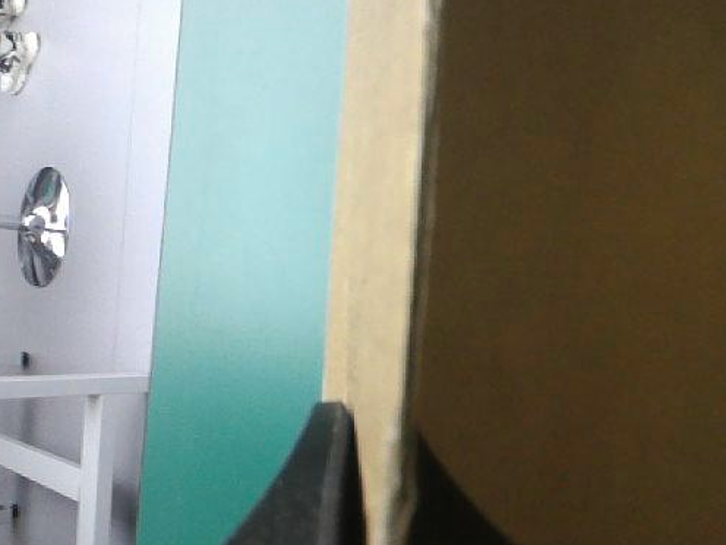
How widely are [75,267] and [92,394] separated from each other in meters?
0.742

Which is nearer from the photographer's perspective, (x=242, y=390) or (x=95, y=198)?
(x=242, y=390)

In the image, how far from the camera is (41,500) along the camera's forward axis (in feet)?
9.679

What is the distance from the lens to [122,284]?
103.05 inches

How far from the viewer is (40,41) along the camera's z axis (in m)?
3.359

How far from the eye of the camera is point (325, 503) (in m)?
0.086

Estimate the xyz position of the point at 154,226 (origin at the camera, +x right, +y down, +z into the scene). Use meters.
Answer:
(-0.710, -0.158, 2.458)

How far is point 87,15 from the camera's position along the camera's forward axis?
3.017 meters

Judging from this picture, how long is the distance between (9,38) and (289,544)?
3.962m

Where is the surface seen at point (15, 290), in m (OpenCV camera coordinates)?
(-1.585, 0.083, 3.306)

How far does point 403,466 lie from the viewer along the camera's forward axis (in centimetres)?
7.3

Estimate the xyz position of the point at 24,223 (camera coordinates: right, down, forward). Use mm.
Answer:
(-1530, -222, 3269)

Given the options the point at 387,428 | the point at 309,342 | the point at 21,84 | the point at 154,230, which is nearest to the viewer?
the point at 387,428

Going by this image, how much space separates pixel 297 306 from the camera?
0.467m

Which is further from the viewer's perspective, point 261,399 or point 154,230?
point 154,230

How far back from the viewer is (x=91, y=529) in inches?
93.12

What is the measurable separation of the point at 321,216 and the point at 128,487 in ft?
7.701

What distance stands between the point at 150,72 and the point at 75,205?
2.290 ft

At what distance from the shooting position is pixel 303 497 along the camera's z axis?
0.284ft

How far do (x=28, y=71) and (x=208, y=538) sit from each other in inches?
134.51

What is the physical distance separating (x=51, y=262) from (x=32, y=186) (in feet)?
1.421

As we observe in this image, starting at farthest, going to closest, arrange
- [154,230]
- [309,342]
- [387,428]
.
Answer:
[154,230], [309,342], [387,428]

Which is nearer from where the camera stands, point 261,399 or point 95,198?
point 261,399
